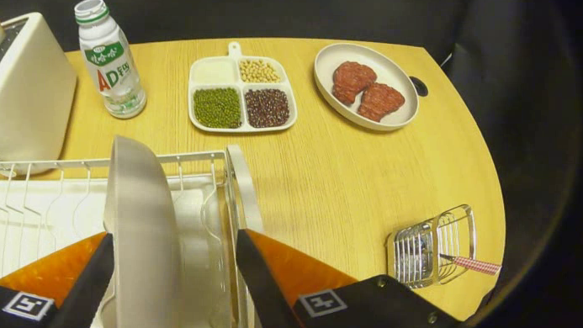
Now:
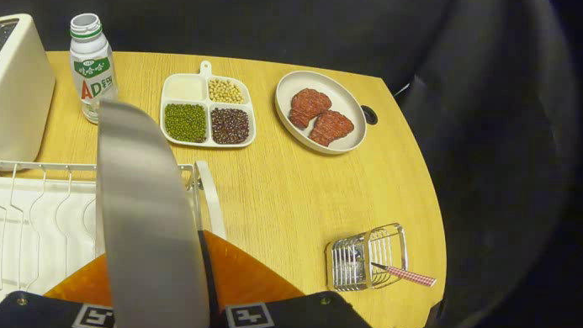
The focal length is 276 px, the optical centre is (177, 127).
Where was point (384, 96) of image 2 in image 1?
[429, 66]
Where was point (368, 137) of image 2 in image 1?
[421, 110]
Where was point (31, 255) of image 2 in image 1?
hidden
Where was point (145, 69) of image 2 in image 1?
[171, 57]
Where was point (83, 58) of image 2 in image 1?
[93, 44]
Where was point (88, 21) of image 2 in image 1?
[92, 5]
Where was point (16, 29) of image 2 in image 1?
[25, 27]
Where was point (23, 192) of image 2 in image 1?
[39, 194]
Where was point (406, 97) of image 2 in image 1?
[452, 66]
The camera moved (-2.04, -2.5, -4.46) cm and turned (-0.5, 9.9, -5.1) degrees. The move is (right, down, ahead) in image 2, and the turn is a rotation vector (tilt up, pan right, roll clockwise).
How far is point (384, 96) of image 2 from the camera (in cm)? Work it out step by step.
In image 1: (429, 66)
Lens distortion: too large to triangulate
Estimated depth ≈ 57.0 cm
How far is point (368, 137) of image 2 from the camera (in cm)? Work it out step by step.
In image 1: (421, 110)
Lens distortion: too large to triangulate
Estimated depth ≈ 47.6 cm
